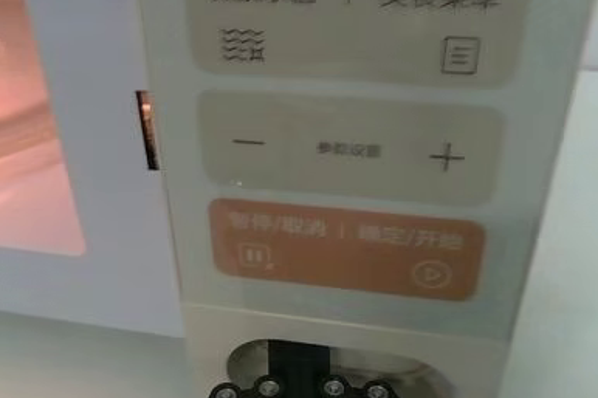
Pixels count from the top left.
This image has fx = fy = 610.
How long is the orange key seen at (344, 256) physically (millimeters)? 59 millimeters
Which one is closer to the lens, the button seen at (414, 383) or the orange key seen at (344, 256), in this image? The orange key
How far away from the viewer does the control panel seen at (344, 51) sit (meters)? 0.110 meters
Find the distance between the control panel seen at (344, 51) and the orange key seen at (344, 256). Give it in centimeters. 4.9 centimeters
